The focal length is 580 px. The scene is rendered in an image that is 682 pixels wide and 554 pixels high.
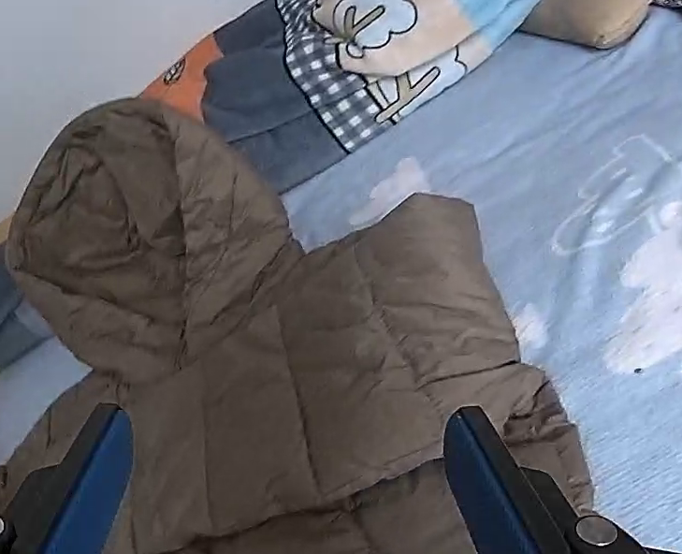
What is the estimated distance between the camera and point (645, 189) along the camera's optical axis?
352 mm

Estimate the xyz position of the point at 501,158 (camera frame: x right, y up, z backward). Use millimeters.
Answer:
(140, 101, -475)

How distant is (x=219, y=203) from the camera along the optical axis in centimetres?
46.7

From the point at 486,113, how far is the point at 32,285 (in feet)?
1.591

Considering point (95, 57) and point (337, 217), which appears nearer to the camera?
point (337, 217)

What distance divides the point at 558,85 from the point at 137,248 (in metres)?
0.450

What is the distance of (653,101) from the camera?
0.412m

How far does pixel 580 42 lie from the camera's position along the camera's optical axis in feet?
1.715

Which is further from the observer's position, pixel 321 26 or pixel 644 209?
pixel 321 26

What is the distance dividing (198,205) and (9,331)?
434 millimetres

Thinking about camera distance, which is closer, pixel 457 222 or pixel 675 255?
pixel 675 255

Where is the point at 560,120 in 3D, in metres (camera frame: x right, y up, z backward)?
(0.196, 0.136, -0.466)

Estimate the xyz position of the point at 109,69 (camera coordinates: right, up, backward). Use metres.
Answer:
(-0.430, 0.390, -0.962)

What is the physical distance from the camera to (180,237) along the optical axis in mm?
540

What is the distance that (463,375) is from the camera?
284 millimetres

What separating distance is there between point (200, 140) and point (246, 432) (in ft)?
0.813

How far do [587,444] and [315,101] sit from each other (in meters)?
0.451

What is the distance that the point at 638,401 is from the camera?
0.853 feet

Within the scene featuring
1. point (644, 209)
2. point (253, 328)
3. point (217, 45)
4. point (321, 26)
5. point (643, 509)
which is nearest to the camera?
point (643, 509)

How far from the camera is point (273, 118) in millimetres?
603

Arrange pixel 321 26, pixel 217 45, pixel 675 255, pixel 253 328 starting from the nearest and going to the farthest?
pixel 675 255
pixel 253 328
pixel 321 26
pixel 217 45

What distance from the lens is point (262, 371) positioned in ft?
1.204

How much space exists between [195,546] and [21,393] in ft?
1.574
